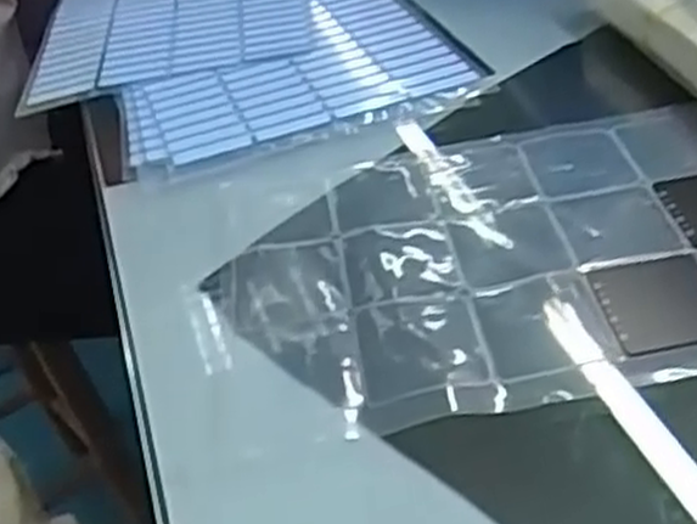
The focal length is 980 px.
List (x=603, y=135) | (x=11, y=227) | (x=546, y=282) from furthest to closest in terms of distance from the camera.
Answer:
1. (x=11, y=227)
2. (x=603, y=135)
3. (x=546, y=282)

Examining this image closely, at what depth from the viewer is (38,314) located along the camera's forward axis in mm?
970

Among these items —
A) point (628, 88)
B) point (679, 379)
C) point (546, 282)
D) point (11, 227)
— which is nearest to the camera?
point (679, 379)

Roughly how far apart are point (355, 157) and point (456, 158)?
0.189ft

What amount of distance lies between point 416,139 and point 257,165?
9.1 centimetres

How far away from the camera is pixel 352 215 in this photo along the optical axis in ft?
1.598

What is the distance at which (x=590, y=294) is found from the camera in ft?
1.393

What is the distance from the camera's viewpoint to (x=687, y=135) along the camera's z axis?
1.698 ft

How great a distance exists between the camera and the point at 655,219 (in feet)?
1.513

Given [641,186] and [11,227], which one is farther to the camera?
[11,227]

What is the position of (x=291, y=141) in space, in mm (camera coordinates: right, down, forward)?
(-33, -69, 557)

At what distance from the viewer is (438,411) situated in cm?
37.8

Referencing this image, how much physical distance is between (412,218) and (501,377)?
0.118 m

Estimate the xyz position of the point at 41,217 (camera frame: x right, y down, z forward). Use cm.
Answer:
(-28.5, -4.3, 92.8)

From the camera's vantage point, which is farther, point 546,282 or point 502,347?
point 546,282

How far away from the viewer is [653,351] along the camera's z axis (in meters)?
0.389

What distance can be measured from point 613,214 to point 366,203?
0.123 metres

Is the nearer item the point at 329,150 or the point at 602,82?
the point at 329,150

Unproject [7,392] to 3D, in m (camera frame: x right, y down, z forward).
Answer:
(-0.488, 0.185, 1.450)

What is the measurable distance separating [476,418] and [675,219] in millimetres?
160

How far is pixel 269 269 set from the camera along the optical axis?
463mm

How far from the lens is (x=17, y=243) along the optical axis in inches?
36.35

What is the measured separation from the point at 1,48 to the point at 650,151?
0.675 metres
